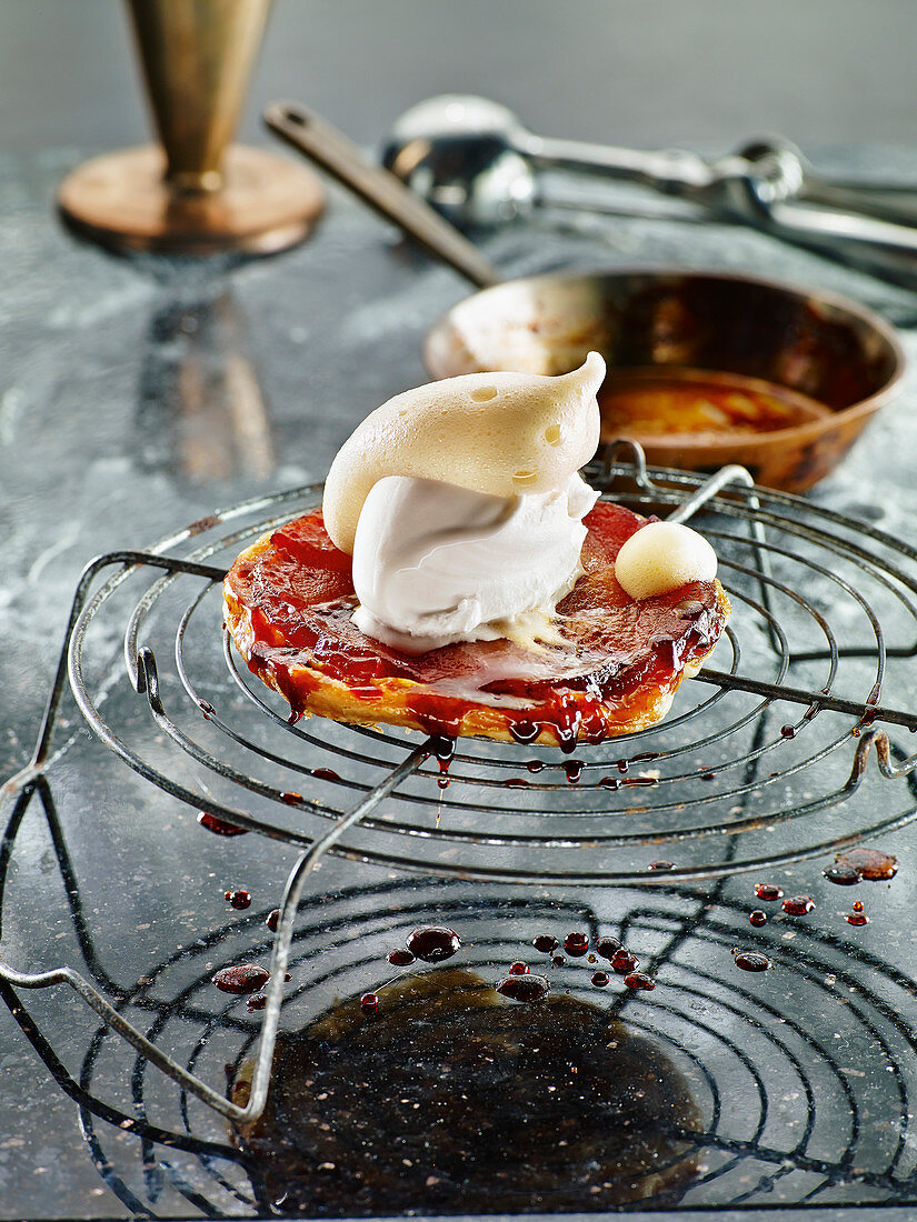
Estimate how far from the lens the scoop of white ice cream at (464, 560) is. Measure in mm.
474
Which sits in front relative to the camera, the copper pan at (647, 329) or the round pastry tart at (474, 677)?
round pastry tart
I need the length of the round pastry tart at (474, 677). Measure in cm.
11.2
